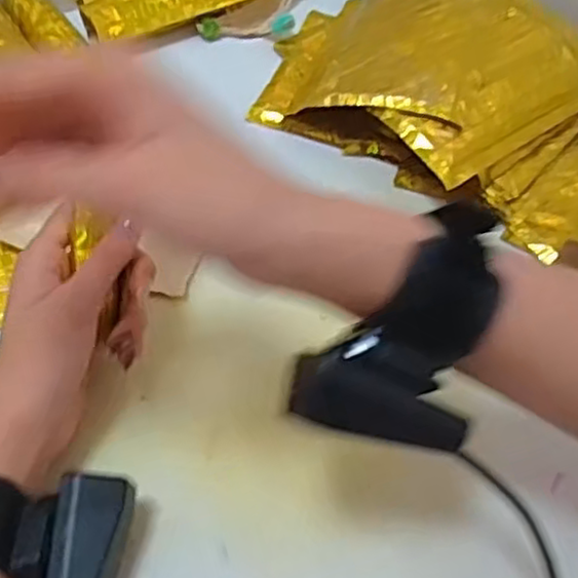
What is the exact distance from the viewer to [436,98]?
1.516 feet

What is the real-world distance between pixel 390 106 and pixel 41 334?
10.25 inches

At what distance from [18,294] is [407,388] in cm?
19.7

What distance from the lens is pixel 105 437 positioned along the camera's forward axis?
379 millimetres

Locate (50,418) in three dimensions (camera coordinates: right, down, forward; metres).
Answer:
(-0.113, 0.061, 0.336)

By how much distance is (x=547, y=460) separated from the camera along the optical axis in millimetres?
378

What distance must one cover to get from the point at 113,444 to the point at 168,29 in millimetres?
332

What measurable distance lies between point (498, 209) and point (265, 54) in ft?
0.722

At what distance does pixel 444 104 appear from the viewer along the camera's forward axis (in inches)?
18.12

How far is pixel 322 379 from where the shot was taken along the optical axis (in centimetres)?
27.5

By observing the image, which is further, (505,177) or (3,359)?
(505,177)

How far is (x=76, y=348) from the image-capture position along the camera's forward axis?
1.133ft

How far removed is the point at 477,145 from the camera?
0.461 metres

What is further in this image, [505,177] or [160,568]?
[505,177]

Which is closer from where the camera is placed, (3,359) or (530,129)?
(3,359)

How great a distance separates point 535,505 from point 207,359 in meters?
0.189

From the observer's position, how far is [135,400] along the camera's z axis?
391 mm

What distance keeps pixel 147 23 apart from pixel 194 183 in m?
0.353

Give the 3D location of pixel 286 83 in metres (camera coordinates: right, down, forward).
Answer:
(-0.002, -0.150, 0.533)

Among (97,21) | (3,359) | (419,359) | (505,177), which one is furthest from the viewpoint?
(97,21)

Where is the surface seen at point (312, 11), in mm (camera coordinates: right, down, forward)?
(18, -220, 583)

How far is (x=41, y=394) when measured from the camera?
1.092 ft

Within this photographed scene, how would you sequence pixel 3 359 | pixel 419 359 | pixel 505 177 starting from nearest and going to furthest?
pixel 419 359, pixel 3 359, pixel 505 177
